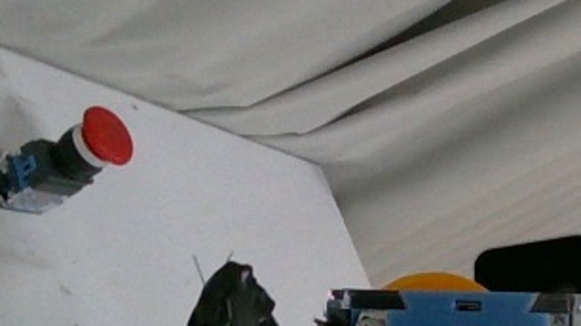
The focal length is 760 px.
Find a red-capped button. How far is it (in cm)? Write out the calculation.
Pixel: (109, 139)
Edge pixels: (82, 135), (130, 135)
Size in pixels = 130 − 82 = 48 px
Actual size ≈ 2.9 cm
Distance from the camera = focal length × actual size / size in pixels = 760 × 2.9 / 48 = 45.9 cm
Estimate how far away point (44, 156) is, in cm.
43.2
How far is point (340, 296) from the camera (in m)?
0.094
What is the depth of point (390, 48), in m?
0.695
